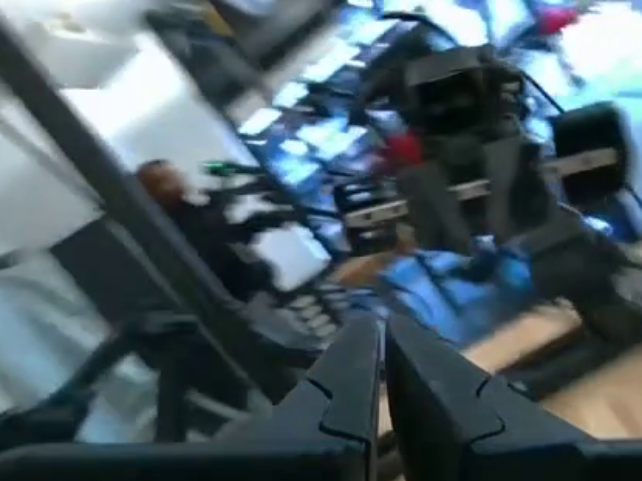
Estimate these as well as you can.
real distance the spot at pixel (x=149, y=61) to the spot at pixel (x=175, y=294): 3.4 meters
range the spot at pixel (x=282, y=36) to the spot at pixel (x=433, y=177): 3.4 meters
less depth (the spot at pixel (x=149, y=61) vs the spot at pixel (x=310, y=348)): the spot at pixel (x=310, y=348)
